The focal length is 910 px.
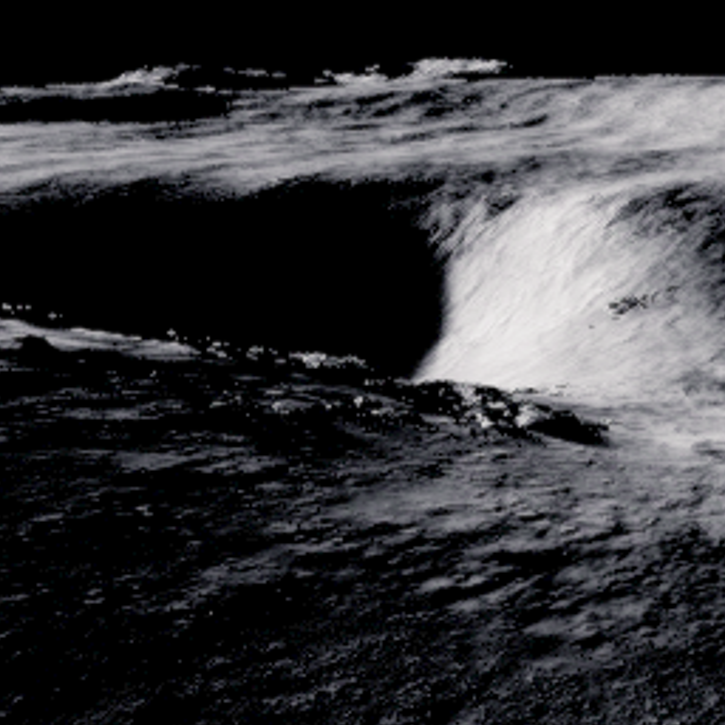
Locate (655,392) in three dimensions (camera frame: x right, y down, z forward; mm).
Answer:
(15291, 1644, 45267)

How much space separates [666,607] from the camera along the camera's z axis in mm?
14429

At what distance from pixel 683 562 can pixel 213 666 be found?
28.1 ft

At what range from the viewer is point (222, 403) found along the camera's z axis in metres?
21.6

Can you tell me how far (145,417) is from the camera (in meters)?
20.9

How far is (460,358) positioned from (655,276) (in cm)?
1814

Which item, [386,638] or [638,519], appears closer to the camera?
[386,638]

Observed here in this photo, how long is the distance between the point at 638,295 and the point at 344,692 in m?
58.4

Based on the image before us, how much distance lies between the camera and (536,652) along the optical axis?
42.7 feet

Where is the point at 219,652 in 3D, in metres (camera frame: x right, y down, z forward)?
(-1.73, 3.80, 12.70)

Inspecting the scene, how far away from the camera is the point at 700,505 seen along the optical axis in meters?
19.4

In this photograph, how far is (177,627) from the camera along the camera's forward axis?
43.2 ft

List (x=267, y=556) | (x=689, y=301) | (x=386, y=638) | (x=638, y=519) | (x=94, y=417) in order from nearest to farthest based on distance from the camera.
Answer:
(x=386, y=638)
(x=267, y=556)
(x=638, y=519)
(x=94, y=417)
(x=689, y=301)

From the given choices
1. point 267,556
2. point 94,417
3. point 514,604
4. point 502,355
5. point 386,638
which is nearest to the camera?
point 386,638

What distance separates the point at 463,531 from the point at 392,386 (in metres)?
10.5

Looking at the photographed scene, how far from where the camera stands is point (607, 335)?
205ft

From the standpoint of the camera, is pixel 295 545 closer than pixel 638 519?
Yes

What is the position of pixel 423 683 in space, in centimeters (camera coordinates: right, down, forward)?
(88, 426, 1226)

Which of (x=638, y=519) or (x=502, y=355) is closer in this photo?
(x=638, y=519)

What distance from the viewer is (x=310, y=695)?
472 inches

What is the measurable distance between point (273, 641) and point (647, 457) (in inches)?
532

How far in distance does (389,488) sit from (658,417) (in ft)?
64.0

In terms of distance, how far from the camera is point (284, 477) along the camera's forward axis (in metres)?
18.3
